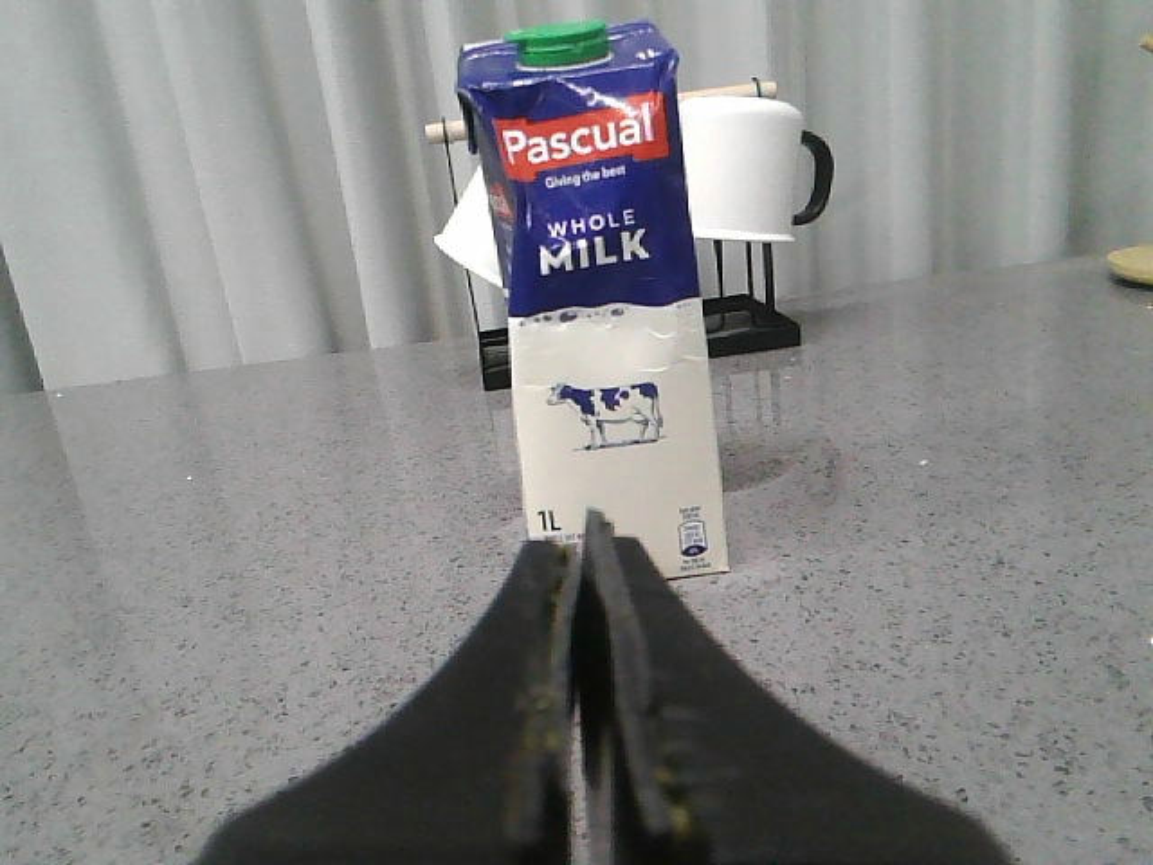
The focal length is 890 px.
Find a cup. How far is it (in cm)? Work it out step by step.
Pixel: (743, 139)
Edges: (755, 98), (755, 240)
Size in pixels = 240 - 98 = 142 px
Actual size ≈ 8.7 cm
Distance = focal length × actual size / size in pixels = 890 × 8.7 / 142 = 54.5 cm
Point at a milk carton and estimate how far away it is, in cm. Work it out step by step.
Pixel: (570, 103)
Edges: (510, 311), (698, 292)
Size in pixels = √((698 - 510)² + (311 - 292)²) = 189 px
Actual size ≈ 6.4 cm
Distance = focal length × actual size / size in pixels = 890 × 6.4 / 189 = 30.1 cm
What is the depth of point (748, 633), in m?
0.304
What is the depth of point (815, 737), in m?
0.067
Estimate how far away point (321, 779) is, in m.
0.064
